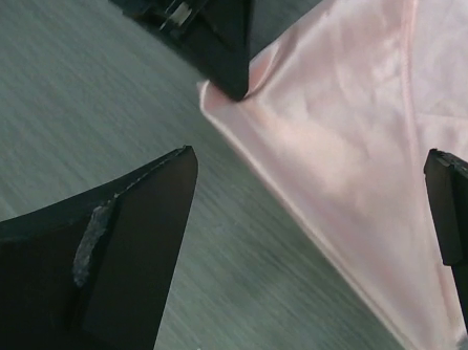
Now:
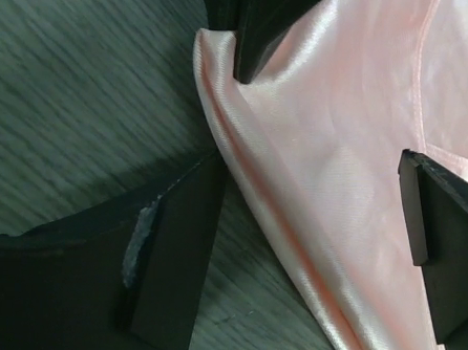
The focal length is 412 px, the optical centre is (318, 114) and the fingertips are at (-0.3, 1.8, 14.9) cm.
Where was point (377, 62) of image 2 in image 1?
[356, 66]
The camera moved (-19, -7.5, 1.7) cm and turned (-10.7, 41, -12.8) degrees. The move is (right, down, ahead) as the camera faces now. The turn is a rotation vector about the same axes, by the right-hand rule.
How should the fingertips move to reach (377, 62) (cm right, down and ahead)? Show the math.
In image 1: (356, 66)
Lens distortion: small
Corrected for the turn = (356, 66) rotated by (10.7, -41, 12.8) degrees = (43, -65)
Parallax in x = 43 - 377 = -334 px
Pixels from centre = 43 - 318 = -275 px
Depth = (focal length * move right - pixels from centre * move ahead) / parallax = (412 * (-19) - (-275) * 1.7) / (-334) = (-7828 - (-467.5)) / (-334) = -7360.5 / (-334) = 22.0 cm
Right of the camera = (x - centre x) * depth / focal length = (377 - 318) * 22.0 / 412 = 3.2 cm
Down from the camera = (y - centre y) * depth / focal length = (62 - 114) * 22.0 / 412 = -2.8 cm
Offset = (right, down, depth) - fingertips = (3.2, -2.8, 22.0) - (-0.3, 1.8, 14.9) = (3.5, -4.6, 7.1) cm
Would closing now pinch that exact spot? no
